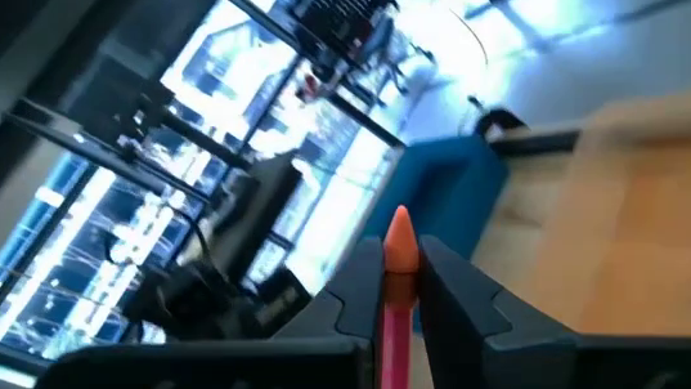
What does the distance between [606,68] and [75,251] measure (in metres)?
3.57

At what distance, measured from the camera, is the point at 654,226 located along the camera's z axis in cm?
33.5

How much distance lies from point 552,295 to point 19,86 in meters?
3.41

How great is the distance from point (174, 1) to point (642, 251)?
3484mm

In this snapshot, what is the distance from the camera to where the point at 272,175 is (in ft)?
3.54

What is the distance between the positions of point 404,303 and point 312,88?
3.06 m

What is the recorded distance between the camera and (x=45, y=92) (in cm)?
289.6

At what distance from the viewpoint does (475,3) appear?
3486 mm

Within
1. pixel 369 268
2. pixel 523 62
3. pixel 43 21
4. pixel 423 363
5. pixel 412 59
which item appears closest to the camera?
pixel 369 268

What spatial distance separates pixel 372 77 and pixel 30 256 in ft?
9.49

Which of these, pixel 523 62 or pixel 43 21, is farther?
pixel 43 21

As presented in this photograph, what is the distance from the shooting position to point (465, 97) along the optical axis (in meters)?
2.84

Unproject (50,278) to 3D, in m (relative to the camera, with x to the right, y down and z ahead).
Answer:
(-2.104, 0.601, 3.072)

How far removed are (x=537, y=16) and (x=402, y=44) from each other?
47.51 inches

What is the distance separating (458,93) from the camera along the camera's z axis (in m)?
2.95

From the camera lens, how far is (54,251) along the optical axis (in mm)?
3079

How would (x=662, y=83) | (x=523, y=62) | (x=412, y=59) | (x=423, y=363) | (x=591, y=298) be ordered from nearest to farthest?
(x=591, y=298), (x=423, y=363), (x=662, y=83), (x=523, y=62), (x=412, y=59)

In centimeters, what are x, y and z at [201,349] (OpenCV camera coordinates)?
(-1.2, 1.3, 3.7)

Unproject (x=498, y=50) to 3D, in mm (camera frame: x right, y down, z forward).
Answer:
(1057, -988, 2787)

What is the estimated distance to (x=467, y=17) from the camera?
354.8 centimetres

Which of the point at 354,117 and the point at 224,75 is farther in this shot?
the point at 224,75

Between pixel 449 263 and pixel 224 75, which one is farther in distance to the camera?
pixel 224 75

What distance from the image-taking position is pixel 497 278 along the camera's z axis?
0.45 meters
